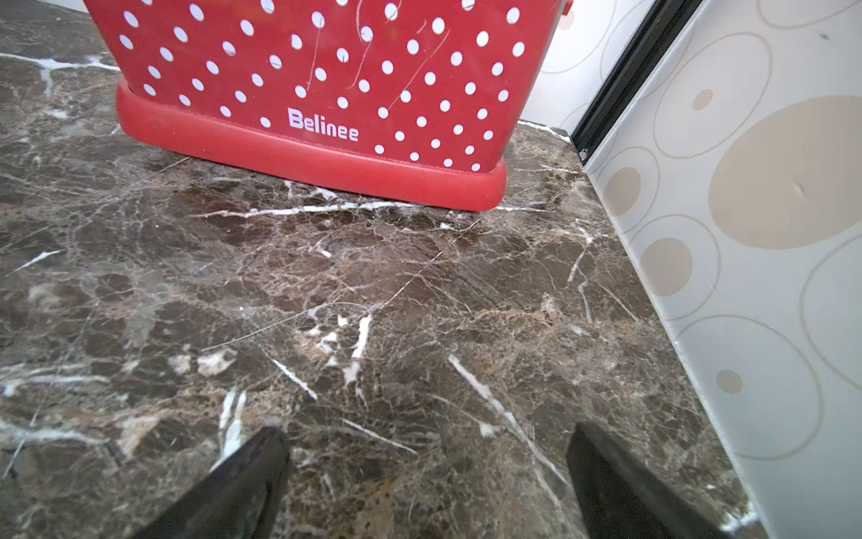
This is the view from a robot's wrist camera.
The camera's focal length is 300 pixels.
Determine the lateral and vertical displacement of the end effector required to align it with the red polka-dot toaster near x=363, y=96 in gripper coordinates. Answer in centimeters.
left by 4.1, up by 9.3
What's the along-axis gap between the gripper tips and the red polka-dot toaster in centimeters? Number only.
14.0
